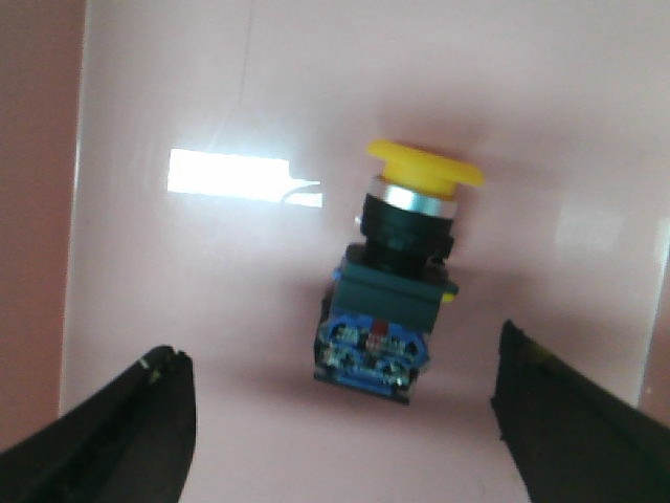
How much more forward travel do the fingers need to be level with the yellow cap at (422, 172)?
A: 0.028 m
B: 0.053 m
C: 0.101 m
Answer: B
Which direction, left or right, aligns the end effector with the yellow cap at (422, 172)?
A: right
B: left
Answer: A
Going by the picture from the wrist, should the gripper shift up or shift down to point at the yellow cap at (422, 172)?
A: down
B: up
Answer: B
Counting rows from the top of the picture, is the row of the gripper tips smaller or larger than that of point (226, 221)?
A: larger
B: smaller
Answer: A
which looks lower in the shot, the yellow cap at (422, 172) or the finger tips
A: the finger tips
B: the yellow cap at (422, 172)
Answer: A
